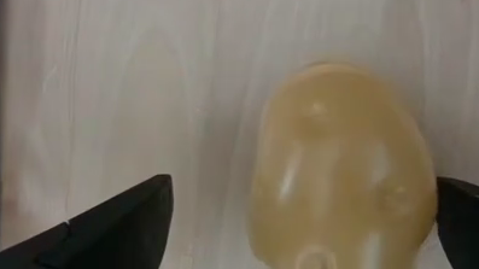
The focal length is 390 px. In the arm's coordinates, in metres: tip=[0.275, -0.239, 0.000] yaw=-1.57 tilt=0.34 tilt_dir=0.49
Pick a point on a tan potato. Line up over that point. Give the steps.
Tan potato: pixel (343, 191)
Going straight down, the gripper lands at: (292, 193)
Offset right in the image ≈ 0.013 m
Offset up in the image ≈ 0.005 m
Image right, in the arm's axes = (cos(yaw), sin(yaw)) = (cos(-1.57), sin(-1.57)) = (0.001, -1.000)
Image up, in the arm's axes = (-sin(yaw), cos(yaw)) = (1.000, 0.001)
Move = offset right × image right + offset up × image up = 0.013 × (0.001, -1.000) + 0.005 × (1.000, 0.001) = (0.005, -0.013) m
Target = tip + move = (0.275, -0.239) + (0.005, -0.013) = (0.280, -0.252) m
Distance to move = √(0.005² + (-0.013)²) = 0.014 m
Lined up before the move (within 0.02 m)? 0.014 < 0.02, so yes
